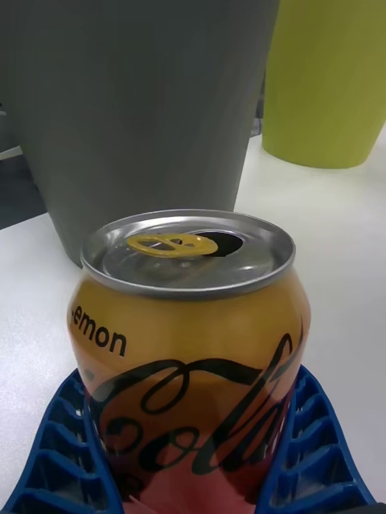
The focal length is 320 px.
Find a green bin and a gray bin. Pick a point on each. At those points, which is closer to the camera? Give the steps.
Green bin: pixel (326, 88), depth ≈ 36.4 cm
Gray bin: pixel (136, 120), depth ≈ 16.8 cm
Compare the depths: 16.8 < 36.4
Closer to the camera: gray bin
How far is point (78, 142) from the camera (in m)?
0.177
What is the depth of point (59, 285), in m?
0.250
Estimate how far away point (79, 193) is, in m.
0.204
